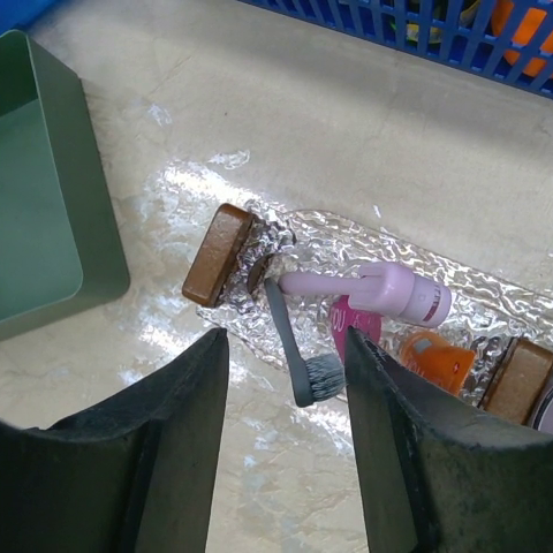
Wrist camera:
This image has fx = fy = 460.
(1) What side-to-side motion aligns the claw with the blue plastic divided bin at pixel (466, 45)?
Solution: 10.9 centimetres to the right
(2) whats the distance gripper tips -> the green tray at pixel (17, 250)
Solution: 33.5 centimetres
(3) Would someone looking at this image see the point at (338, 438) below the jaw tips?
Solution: yes
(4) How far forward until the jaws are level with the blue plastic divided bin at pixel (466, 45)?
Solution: 20.6 centimetres
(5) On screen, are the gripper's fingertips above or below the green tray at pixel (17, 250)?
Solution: below
